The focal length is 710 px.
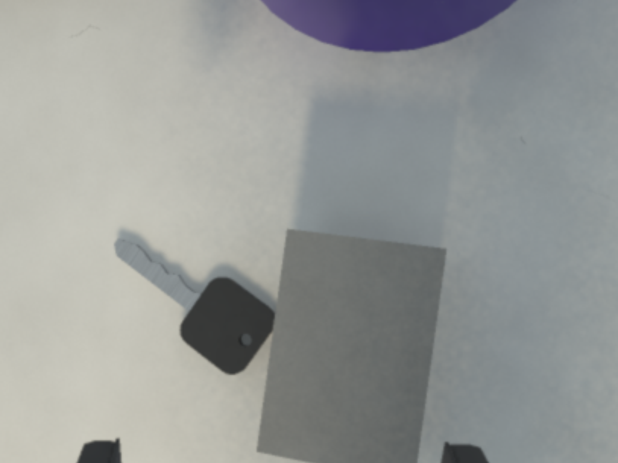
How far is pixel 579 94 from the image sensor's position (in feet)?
0.702

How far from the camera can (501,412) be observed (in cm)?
21.1

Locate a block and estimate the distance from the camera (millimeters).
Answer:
(351,352), 181 millimeters

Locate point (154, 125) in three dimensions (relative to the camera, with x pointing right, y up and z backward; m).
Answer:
(-0.051, 0.035, -0.232)

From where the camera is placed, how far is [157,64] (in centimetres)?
23.3

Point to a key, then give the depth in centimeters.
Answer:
(210, 311), 22.1 centimeters

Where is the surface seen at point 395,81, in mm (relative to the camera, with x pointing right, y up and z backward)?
(26, 46, -222)

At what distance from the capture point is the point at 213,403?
22.2 centimetres

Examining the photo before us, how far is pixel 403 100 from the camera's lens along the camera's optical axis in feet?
0.724

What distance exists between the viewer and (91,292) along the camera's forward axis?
0.757 ft

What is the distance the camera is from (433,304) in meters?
0.179

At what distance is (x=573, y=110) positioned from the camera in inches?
8.42
